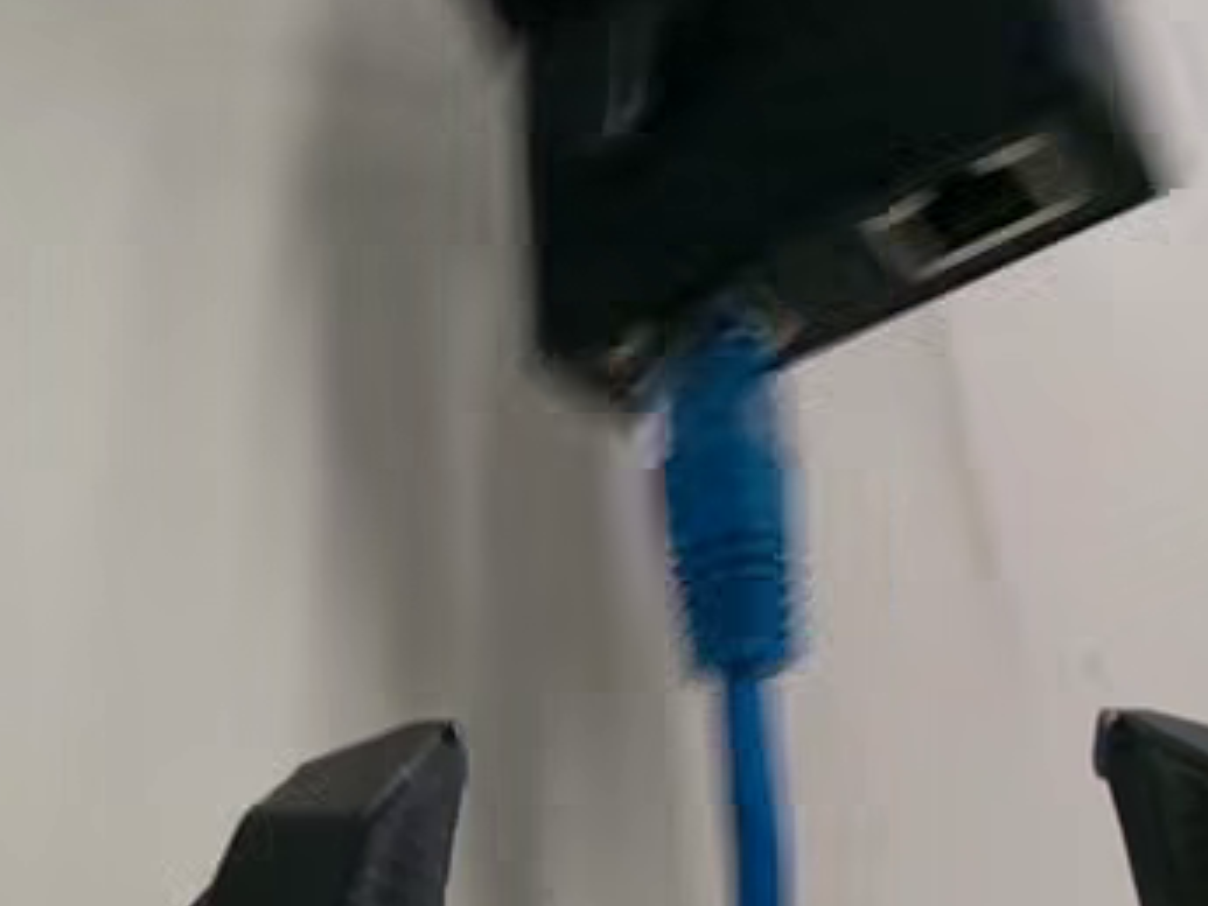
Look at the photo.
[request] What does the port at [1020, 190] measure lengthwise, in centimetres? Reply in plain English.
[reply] The true length of the port at [1020, 190], not its pixel size, is 2.1 cm.
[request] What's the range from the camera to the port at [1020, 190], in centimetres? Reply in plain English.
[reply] The camera sees the port at [1020, 190] at a depth of 13.7 cm.
